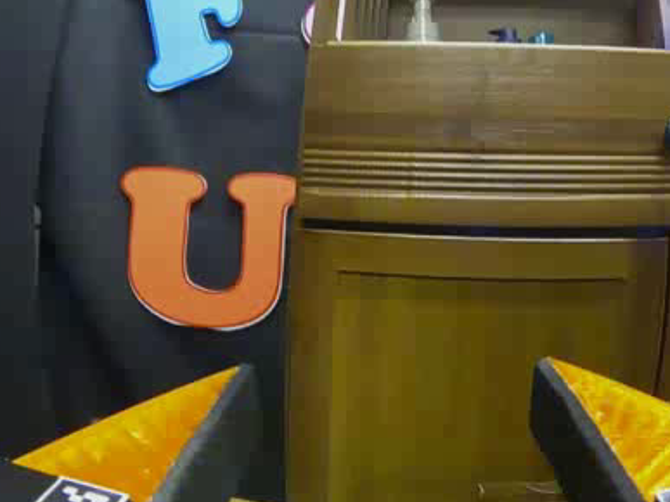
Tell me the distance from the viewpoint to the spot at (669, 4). 53.7cm
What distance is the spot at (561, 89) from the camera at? 34.8cm
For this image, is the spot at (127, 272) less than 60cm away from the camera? Nope
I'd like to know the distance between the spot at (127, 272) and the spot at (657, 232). 78.3cm
